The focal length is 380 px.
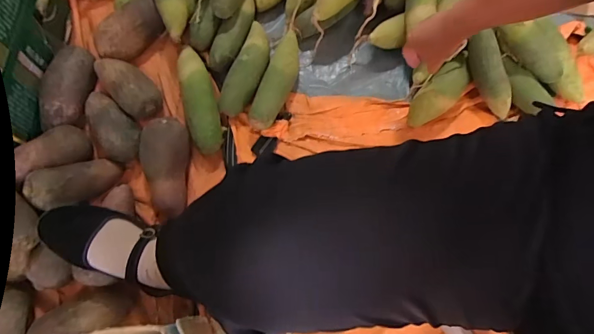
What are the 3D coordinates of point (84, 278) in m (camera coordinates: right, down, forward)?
(-0.311, 0.164, 0.552)

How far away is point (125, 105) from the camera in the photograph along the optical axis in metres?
0.67

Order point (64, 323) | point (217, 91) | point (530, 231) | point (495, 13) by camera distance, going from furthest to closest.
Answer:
point (217, 91) > point (64, 323) > point (495, 13) > point (530, 231)

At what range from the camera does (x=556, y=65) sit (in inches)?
26.95

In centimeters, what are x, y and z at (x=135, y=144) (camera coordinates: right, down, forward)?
(-27.6, -3.8, 64.4)

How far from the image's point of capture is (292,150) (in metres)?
0.70

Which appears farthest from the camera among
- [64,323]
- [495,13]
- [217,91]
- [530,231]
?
[217,91]

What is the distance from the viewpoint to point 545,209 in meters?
0.28

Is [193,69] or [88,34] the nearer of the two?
[193,69]

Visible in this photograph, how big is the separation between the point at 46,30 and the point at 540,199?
2.689ft

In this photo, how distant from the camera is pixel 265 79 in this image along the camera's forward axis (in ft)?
2.26

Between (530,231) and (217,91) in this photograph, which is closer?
(530,231)

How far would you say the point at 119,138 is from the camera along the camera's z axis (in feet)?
2.08

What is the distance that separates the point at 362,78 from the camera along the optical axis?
0.75 meters

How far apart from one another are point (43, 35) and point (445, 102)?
2.382 feet

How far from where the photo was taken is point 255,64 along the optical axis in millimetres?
697

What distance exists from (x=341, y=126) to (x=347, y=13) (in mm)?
245

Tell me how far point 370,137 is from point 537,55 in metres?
0.33

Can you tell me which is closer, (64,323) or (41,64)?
(64,323)

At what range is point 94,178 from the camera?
612 millimetres

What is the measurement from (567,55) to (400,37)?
306mm

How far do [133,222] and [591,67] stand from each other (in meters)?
0.89

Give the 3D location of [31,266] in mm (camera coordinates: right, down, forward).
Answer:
(-390, 146, 555)
